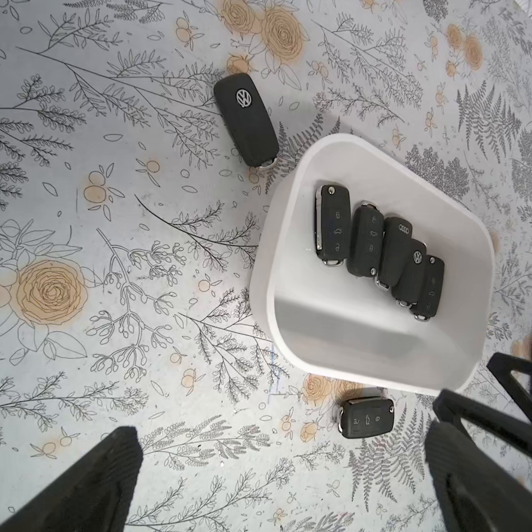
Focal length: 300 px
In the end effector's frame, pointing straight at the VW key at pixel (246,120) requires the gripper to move up.
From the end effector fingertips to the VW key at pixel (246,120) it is 210 millimetres.
